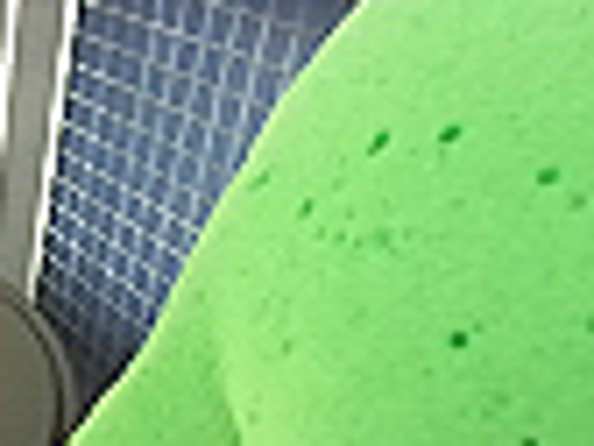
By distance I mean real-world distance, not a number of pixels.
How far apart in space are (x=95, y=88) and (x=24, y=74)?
4.69 inches

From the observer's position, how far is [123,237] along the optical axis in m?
1.054

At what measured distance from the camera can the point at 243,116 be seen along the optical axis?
0.878m

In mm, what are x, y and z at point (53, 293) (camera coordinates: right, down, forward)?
(-490, 141, 1197)

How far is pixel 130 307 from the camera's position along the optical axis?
3.447 feet

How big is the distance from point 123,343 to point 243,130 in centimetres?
45.7

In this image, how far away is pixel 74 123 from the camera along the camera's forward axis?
1117mm

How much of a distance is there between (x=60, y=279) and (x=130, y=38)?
1.592ft

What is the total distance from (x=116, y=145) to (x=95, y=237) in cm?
17.7

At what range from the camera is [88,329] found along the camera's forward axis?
1133mm

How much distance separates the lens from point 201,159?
931 millimetres

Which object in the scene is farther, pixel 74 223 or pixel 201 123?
pixel 74 223

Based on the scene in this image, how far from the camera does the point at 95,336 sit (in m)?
1.122

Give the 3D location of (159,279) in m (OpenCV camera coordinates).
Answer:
(-0.229, 0.094, 1.003)

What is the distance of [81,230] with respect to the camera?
3.695 ft

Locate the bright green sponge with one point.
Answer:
[519, 272]
